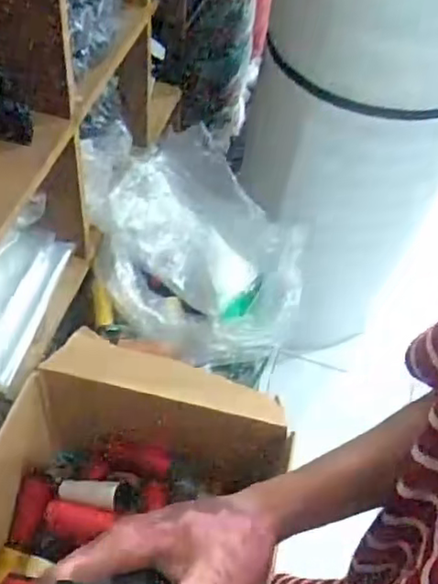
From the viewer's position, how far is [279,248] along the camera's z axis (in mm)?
1216

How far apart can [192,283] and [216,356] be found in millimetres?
157

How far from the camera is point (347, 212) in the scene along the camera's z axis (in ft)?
5.067

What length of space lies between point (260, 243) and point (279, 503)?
2.857 feet

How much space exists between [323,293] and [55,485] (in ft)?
3.301

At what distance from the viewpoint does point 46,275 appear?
46.51 inches

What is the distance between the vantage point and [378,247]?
165.7 cm

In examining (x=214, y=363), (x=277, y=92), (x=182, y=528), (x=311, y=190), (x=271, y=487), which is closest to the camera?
(x=182, y=528)

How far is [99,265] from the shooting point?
3.948 feet

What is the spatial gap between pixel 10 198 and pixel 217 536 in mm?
742

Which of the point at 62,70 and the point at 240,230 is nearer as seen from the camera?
the point at 62,70

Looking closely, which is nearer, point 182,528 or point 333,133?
point 182,528

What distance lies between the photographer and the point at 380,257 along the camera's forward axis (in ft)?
5.509

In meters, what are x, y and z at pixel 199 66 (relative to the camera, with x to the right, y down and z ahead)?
(-0.053, -0.559, 1.717)

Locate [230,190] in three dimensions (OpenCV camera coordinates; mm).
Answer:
(18, -173, 1180)

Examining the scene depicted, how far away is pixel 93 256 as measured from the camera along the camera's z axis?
1198 mm

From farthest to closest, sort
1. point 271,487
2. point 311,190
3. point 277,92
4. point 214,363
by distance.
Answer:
point 311,190
point 277,92
point 214,363
point 271,487

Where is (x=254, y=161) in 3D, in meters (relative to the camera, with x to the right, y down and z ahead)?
(0.070, -0.259, 1.375)

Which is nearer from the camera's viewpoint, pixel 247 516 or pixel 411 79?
pixel 247 516

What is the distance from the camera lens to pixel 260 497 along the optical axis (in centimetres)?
36.9

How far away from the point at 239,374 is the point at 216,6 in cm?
91.7

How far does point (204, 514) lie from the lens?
1.110ft

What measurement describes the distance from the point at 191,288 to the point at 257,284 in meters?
0.125
